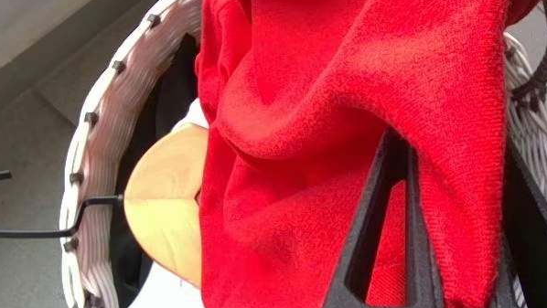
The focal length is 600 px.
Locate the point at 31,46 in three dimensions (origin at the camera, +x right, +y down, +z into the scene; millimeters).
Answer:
(-257, -118, 710)

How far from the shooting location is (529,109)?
0.42m

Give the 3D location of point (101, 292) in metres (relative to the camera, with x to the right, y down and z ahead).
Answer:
(-0.108, 0.090, 0.412)

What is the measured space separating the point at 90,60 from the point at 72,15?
0.230ft

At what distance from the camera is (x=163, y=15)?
0.43m

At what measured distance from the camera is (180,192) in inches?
15.98

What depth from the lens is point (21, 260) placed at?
0.72 meters

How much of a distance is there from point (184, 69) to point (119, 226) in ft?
0.40

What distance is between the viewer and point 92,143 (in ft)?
1.37

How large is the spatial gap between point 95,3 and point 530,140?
20.85 inches

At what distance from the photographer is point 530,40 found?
86.0cm

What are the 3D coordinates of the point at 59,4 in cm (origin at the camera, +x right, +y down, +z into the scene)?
(-22.4, -16.2, 69.6)

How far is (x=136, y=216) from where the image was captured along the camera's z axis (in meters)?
0.41

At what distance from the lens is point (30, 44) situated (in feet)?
2.33

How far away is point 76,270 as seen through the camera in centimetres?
39.4
